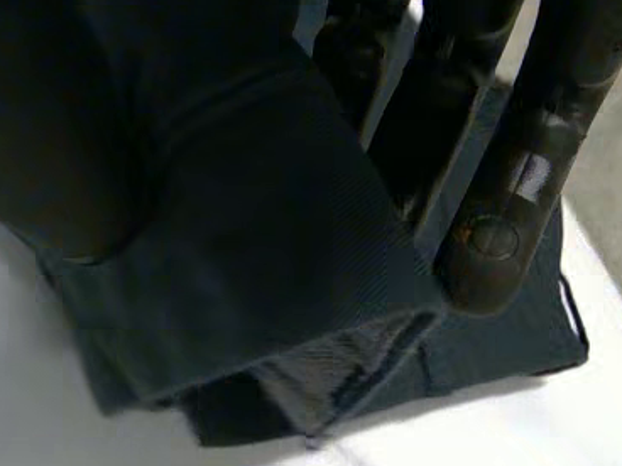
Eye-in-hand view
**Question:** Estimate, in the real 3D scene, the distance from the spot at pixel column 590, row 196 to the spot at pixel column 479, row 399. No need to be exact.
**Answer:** around 420 millimetres

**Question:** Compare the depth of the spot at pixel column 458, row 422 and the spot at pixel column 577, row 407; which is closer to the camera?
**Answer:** the spot at pixel column 458, row 422

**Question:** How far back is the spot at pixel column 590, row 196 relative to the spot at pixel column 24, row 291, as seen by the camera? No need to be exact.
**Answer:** around 505 millimetres

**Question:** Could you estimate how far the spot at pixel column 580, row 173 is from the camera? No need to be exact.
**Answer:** around 693 millimetres

